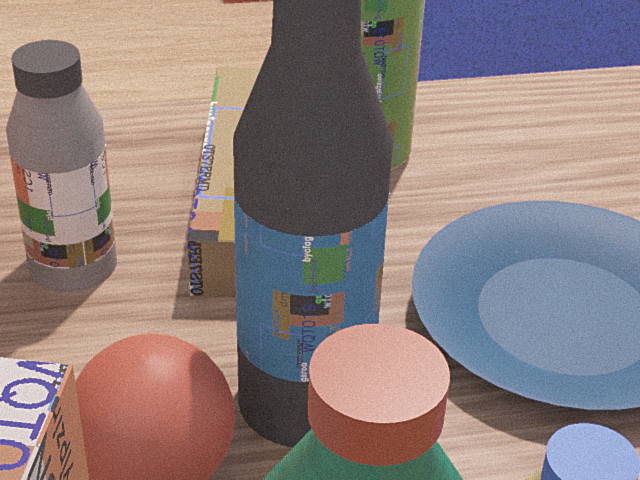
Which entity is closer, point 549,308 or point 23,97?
point 23,97

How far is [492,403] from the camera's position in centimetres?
52.3

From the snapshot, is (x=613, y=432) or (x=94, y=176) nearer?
(x=613, y=432)

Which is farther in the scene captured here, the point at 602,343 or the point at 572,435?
the point at 602,343

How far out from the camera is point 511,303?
0.571 metres

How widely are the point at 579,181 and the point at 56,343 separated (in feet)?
1.004

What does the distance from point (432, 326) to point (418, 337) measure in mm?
282

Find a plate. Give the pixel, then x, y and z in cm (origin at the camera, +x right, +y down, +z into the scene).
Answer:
[538, 300], at (10.7, 3.0, 57.4)

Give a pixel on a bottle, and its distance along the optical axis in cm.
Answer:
(60, 170), 53.1 cm

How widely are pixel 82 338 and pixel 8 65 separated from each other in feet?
6.208

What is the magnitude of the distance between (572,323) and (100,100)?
178.5cm

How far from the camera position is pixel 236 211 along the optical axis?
44.7cm

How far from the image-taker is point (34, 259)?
0.568m

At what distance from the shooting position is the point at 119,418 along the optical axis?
43.3 cm

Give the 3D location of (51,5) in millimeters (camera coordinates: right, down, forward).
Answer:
(-584, -510, 2536)

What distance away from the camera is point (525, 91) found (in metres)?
0.739

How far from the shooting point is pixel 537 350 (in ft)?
1.789

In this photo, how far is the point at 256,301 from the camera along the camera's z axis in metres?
0.458

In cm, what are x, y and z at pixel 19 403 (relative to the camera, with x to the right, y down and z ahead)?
(-7.5, 4.1, 29.1)
